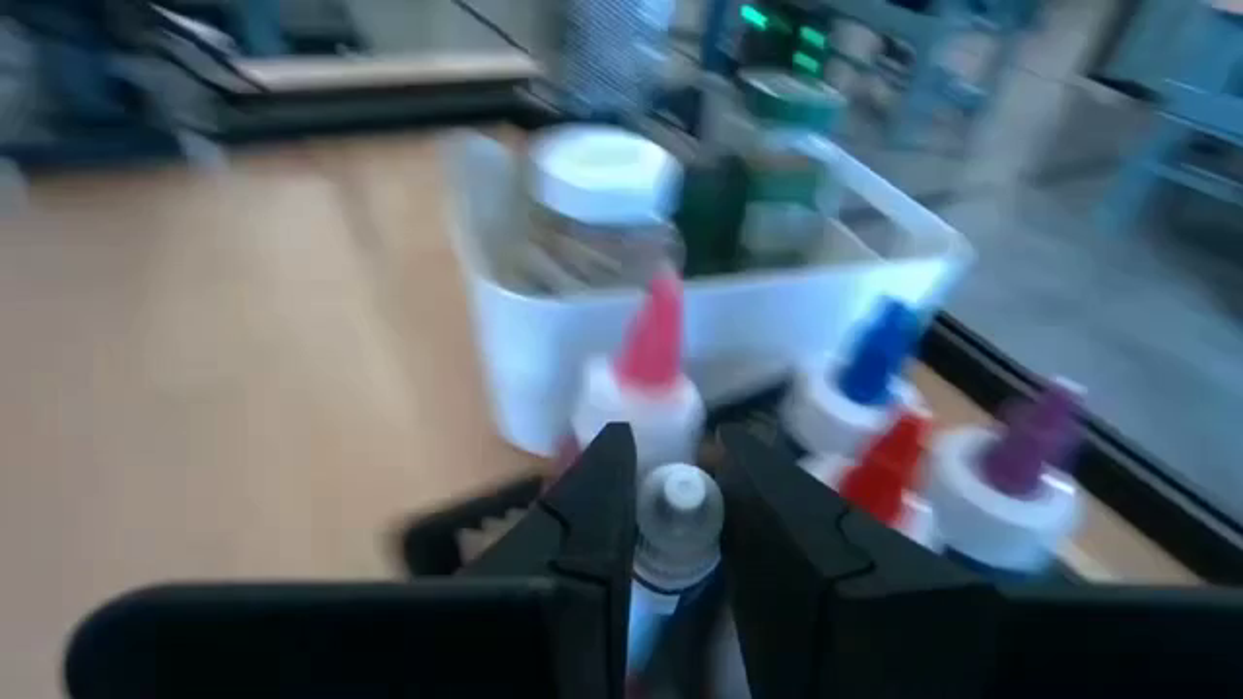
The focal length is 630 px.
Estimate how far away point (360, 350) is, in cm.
28.7
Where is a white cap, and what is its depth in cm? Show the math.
Pixel: (606, 175)
Endpoints: (531, 174), (680, 174)
Size in pixels = 680 - 531 = 149 px
Real size: about 4.8 cm
Distance from the camera = focal length * real size / size in pixels = 630 * 4.8 / 149 = 20.3 cm
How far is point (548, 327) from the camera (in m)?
0.20
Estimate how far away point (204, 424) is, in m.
0.24
